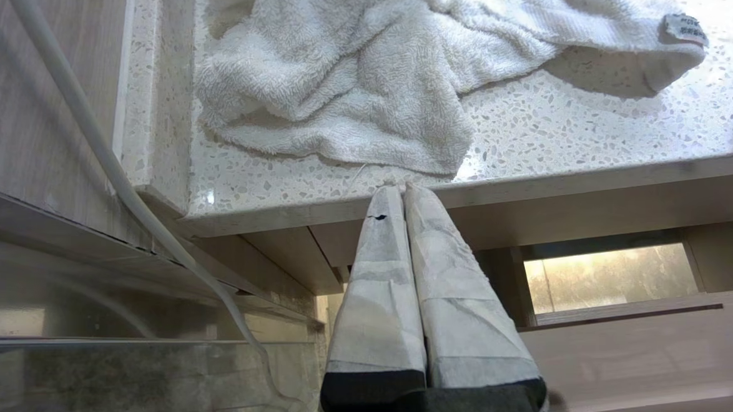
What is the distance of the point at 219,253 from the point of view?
11.15 inches

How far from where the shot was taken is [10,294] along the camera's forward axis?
0.474 ft

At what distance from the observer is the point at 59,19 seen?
153mm

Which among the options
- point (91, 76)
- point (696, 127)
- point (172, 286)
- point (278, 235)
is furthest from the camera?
point (278, 235)

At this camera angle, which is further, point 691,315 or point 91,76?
point 691,315

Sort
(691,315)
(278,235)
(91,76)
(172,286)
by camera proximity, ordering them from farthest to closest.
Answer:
(691,315), (278,235), (172,286), (91,76)

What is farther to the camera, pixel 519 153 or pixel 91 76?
pixel 519 153

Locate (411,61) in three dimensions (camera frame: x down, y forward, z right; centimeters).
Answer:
(-7.3, 20.5, 2.2)

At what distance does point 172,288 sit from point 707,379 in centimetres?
90.0

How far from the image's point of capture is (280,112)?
0.200 metres

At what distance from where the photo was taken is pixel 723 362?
71.6cm

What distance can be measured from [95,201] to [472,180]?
0.565 feet

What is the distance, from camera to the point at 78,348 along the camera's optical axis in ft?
0.596

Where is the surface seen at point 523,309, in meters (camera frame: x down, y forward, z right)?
(0.168, 0.638, 0.252)

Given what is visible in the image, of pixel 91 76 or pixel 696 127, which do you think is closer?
pixel 91 76

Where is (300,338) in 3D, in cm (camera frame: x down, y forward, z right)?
(23.9, 71.7, -12.0)

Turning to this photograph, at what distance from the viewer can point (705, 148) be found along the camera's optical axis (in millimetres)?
219

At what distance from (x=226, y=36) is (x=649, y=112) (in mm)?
235

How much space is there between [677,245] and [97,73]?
0.979 metres

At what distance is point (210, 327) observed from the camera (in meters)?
0.328

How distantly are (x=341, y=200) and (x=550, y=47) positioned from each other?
144 mm

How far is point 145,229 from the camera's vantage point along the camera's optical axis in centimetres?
18.9

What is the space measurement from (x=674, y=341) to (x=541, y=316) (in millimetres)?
315
